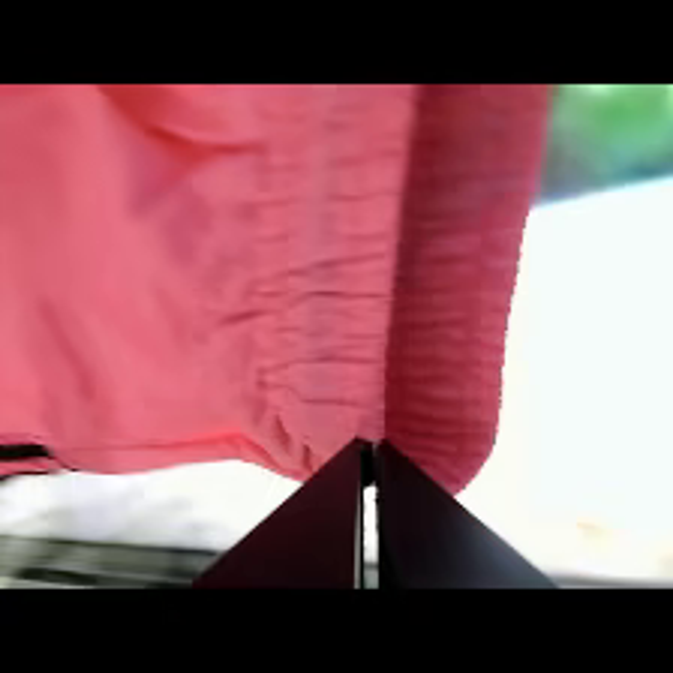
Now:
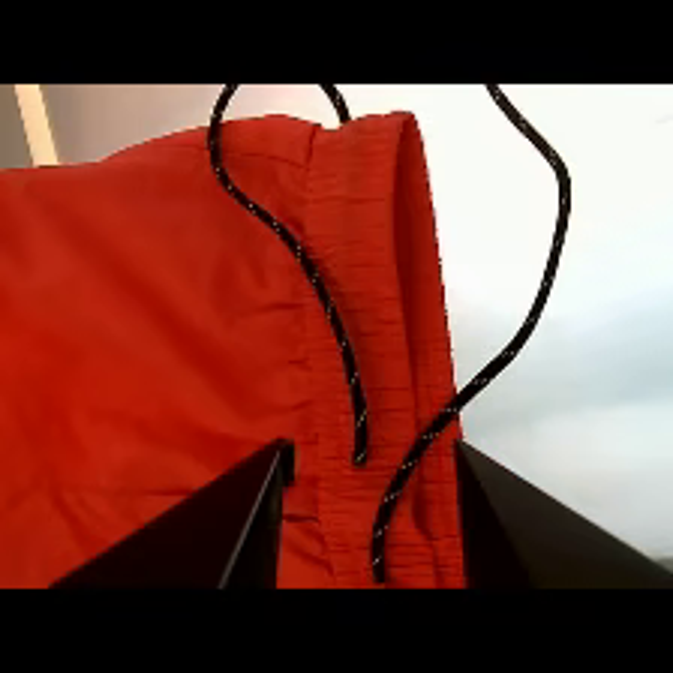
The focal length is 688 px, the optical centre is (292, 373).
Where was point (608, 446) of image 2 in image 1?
out of view
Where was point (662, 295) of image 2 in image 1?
out of view
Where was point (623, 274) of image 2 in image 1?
out of view
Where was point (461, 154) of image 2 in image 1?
out of view
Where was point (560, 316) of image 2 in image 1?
out of view
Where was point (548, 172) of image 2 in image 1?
out of view
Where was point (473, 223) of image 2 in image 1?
out of view
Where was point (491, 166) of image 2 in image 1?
out of view
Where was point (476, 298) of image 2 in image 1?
out of view
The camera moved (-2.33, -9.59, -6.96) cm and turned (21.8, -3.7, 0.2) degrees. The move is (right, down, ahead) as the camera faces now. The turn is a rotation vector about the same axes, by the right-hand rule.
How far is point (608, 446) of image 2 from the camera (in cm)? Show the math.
In image 1: out of view, so can't triangulate
Depth ≈ 28.0 cm
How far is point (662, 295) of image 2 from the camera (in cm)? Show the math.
In image 1: out of view, so can't triangulate
Depth ≈ 26.8 cm
